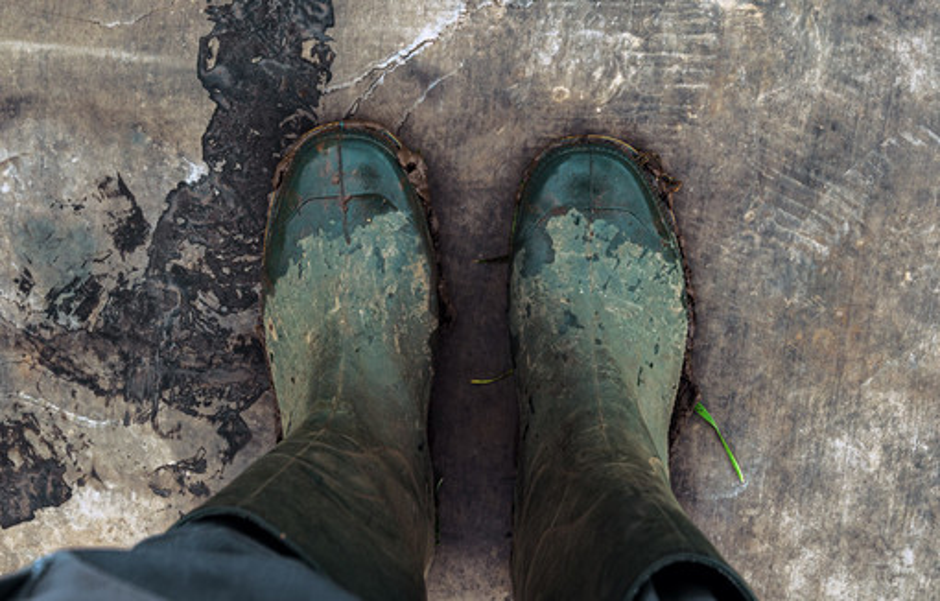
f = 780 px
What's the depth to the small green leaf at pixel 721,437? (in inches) about 20.8 in
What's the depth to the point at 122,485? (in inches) about 21.5 in
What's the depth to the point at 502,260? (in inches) about 20.7 in
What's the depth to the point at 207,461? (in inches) about 21.5 in
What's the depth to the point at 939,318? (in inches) about 20.1 in
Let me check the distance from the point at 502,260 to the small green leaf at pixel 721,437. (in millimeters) about 192 mm
